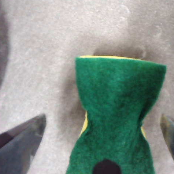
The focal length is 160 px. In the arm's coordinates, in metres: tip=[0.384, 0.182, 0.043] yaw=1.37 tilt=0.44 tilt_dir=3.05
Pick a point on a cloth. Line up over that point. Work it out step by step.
Cloth: at (117, 107)
Going straight down, the gripper lands at: (105, 125)
Error right in the image ≈ 0.008 m
Error up in the image ≈ 0.014 m
Image right, in the arm's axes = (cos(yaw), sin(yaw)) = (cos(1.37), sin(1.37)) = (0.199, 0.980)
Image up, in the arm's axes = (-sin(yaw), cos(yaw)) = (-0.980, 0.199)
Move = error right · image right + error up · image up = 0.008 · (0.199, 0.980) + 0.014 · (-0.980, 0.199) = (-0.012, 0.011) m
Goal = tip + move = (0.384, 0.182) + (-0.012, 0.011) = (0.372, 0.193) m
Distance to move = √((-0.012)² + 0.011²) = 0.016 m
Lined up to begin with (within 0.02 m)? 0.016 < 0.02, so yes
